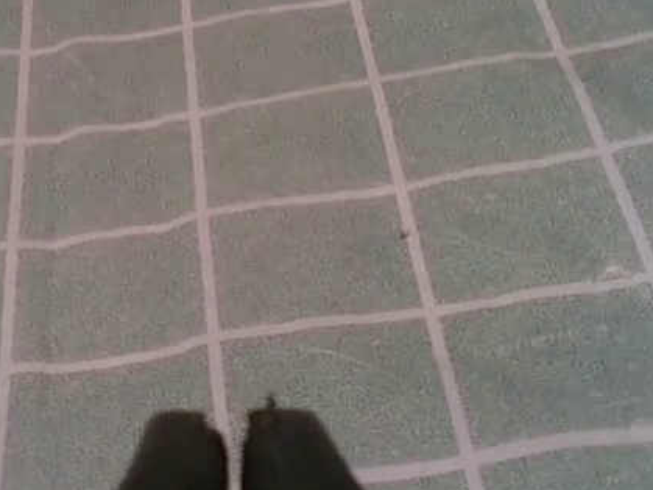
Point (465,156) closer than point (275,2)? Reply YES or NO.
YES.
What's the distance from my viewpoint to point (395,156) (inches)?
About 13.4 inches.
What distance is point (212,56) from the camera at (inches)?
About 14.7 inches.
